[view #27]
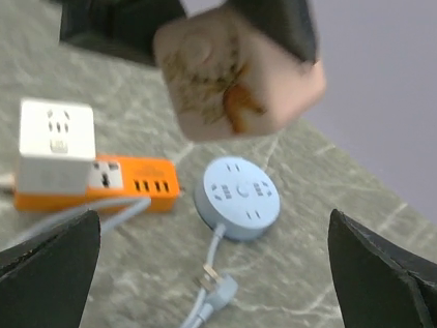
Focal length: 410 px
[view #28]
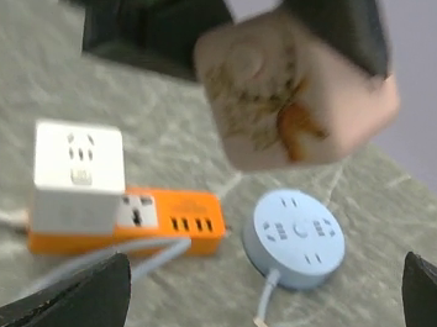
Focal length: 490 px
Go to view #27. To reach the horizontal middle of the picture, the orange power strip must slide right.
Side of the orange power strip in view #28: left.
